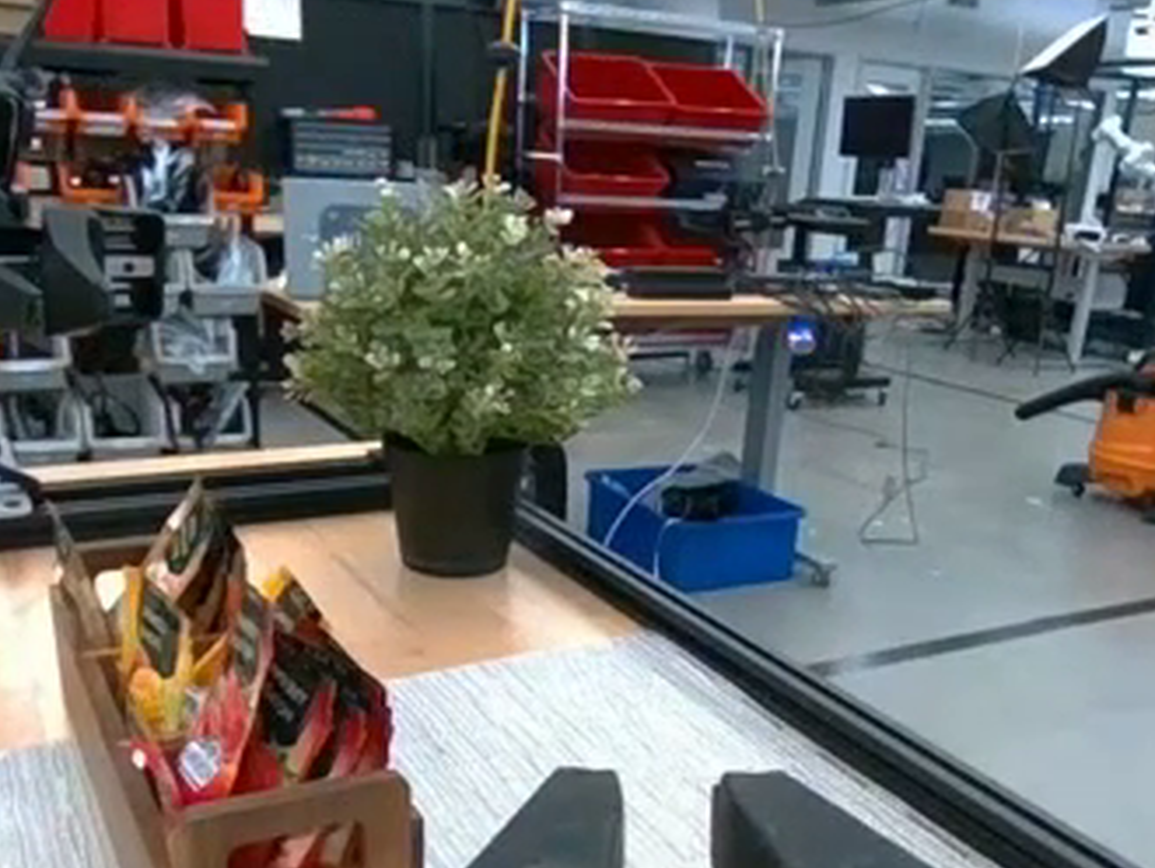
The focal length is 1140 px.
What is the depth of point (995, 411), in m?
5.370
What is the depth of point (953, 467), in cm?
442.1
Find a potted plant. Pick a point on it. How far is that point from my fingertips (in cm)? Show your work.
Where the fingertips would meet: at (665, 797), depth ≈ 10.9 cm
Potted plant: at (460, 355), depth ≈ 57.4 cm
Forward = object depth − fingertip depth = 57.4 − 10.9 = 46.5 cm
Right of the fingertips ≈ -5.8 cm
Down from the fingertips ≈ -14.4 cm
Total distance = √(forward² + right² + down²) = √(46.5² + (-5.8)² + (-14.4)²) = 49.0 cm
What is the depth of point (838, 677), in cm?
260.4
